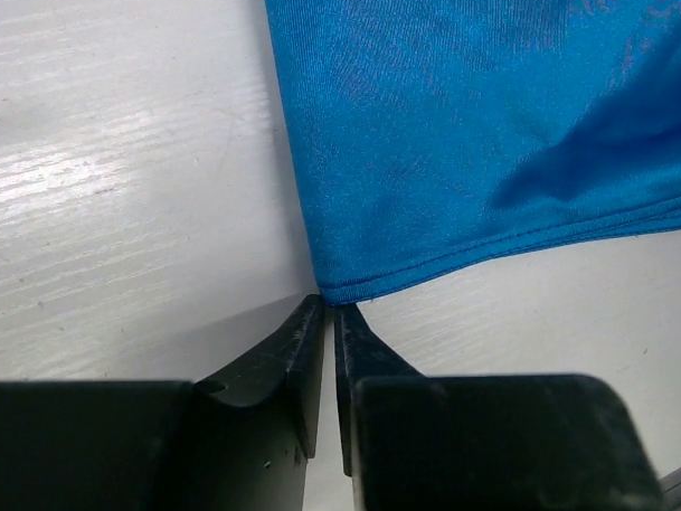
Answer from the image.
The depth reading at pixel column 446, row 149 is 15 centimetres.
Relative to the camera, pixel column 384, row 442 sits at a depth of 4 centimetres.
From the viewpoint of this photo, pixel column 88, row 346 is 13 centimetres away.
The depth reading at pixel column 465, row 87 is 15 centimetres.
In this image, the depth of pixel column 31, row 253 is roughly 13 centimetres.
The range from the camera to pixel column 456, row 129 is 15 centimetres.
